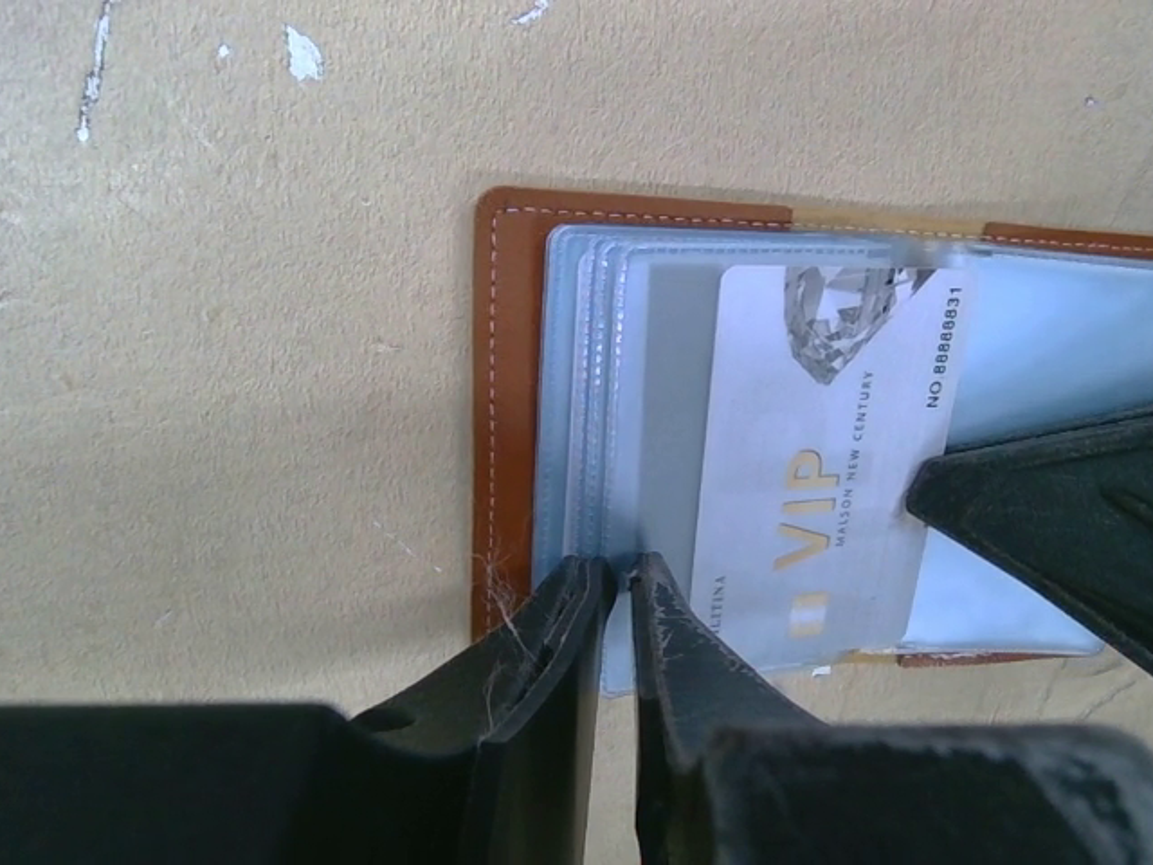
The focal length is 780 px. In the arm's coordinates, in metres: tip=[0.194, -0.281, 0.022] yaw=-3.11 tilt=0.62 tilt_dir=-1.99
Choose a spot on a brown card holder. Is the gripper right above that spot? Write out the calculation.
Brown card holder: pixel (517, 215)
Where the gripper would land: (611, 565)
Offset right in the image: about -0.014 m
Offset up in the image: about 0.065 m
Image right, in the arm's axes = (cos(yaw), sin(yaw)) = (cos(-3.11), sin(-3.11)) = (-1.000, -0.032)
Image up, in the arm's axes = (-sin(yaw), cos(yaw)) = (0.032, -1.000)
Move = offset right * image right + offset up * image up = -0.014 * (-1.000, -0.032) + 0.065 * (0.032, -1.000) = (0.016, -0.065) m
Target = tip + move = (0.194, -0.281) + (0.016, -0.065) = (0.210, -0.346) m
Length of the move = sqrt(0.016^2 + (-0.065)^2) = 0.067 m
Lined up (within 0.02 m)? 0.067 >= 0.02, so no
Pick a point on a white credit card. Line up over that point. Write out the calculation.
White credit card: pixel (836, 350)
Where the gripper would land: (611, 565)
Offset right in the image: about 0.043 m
Offset up in the image: about 0.041 m
Image right, in the arm's axes = (cos(yaw), sin(yaw)) = (cos(-3.11), sin(-3.11)) = (-1.000, -0.032)
Image up, in the arm's axes = (-sin(yaw), cos(yaw)) = (0.032, -1.000)
Move = offset right * image right + offset up * image up = 0.043 * (-1.000, -0.032) + 0.041 * (0.032, -1.000) = (-0.042, -0.042) m
Target = tip + move = (0.194, -0.281) + (-0.042, -0.042) = (0.152, -0.323) m
Length of the move = sqrt((-0.042)^2 + (-0.042)^2) = 0.059 m
Lined up before the move (within 0.02 m)? 0.059 >= 0.02, so no
